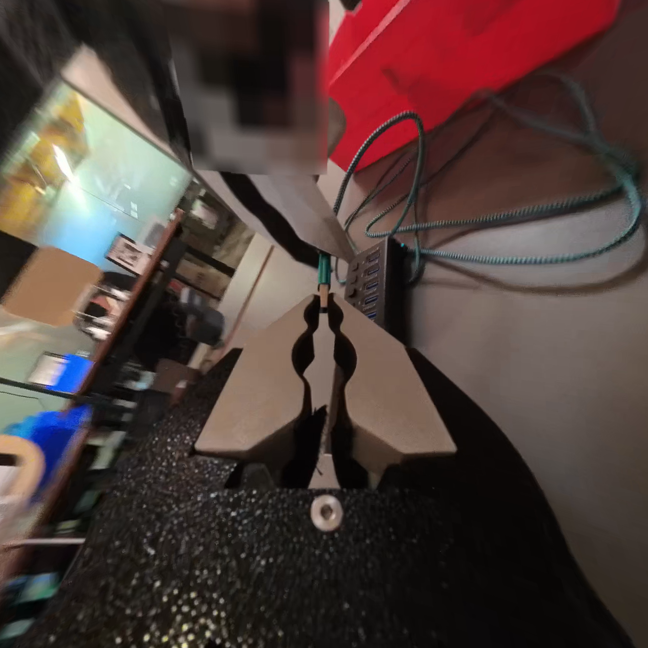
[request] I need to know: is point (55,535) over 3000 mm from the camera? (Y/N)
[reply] N
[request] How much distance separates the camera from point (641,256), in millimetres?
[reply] 123 mm
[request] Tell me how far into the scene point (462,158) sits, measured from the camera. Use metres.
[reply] 0.24 m
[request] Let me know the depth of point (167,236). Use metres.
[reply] 1.48 m
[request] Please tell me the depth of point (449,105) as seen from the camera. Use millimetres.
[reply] 257 mm
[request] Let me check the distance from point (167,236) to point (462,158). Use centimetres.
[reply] 161 cm
